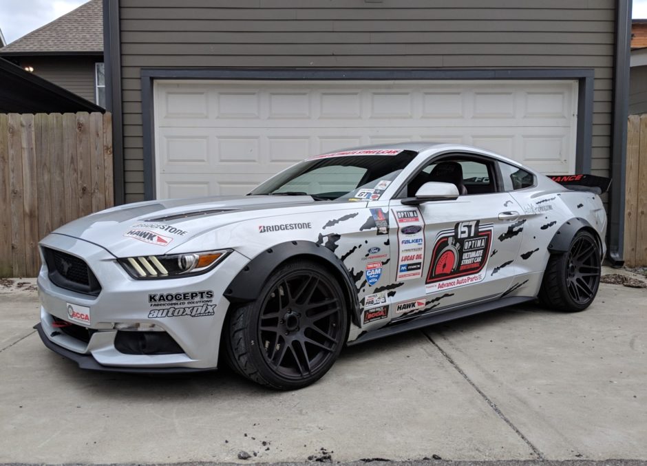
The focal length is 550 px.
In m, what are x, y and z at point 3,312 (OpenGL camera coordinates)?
(-2.86, -0.72, -4.95)

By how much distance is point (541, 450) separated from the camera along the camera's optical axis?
2.49 meters

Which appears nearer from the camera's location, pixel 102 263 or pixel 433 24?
pixel 102 263

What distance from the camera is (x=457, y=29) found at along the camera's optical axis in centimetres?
685

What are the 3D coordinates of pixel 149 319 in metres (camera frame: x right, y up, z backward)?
(-0.88, -0.44, -2.77)

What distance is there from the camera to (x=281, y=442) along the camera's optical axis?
254cm

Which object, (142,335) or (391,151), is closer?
(142,335)

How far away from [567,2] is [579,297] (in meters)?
4.11

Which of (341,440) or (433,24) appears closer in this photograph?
(341,440)

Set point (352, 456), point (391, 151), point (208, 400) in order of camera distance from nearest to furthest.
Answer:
point (352, 456) → point (208, 400) → point (391, 151)

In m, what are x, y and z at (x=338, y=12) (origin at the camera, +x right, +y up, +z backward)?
(0.19, 2.71, -6.79)

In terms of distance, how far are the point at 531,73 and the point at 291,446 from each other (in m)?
6.01

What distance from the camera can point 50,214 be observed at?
20.8ft

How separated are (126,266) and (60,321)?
0.74 m

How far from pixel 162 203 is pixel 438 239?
1.90 m

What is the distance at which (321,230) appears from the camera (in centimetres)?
325

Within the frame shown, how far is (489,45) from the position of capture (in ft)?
22.6

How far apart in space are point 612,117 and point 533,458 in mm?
5871

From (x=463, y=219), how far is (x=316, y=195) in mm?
1066

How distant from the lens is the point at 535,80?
278 inches

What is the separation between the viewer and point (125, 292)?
9.06ft

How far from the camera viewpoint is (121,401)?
297 cm

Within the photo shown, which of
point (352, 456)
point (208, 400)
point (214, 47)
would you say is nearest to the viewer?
point (352, 456)
